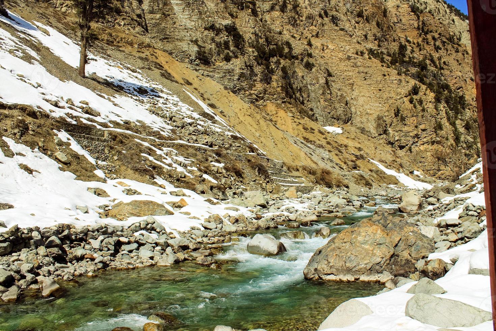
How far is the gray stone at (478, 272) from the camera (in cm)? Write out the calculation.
Edges: (468, 271), (489, 272)
True size ≈ 40.2 cm
Size in the image = √((489 - 468)² + (272 - 271)²) = 21 px
Focal length ≈ 320 px
Depth = focal length × true size / size in the image = 320 × 40.2 / 21 = 612.6 cm
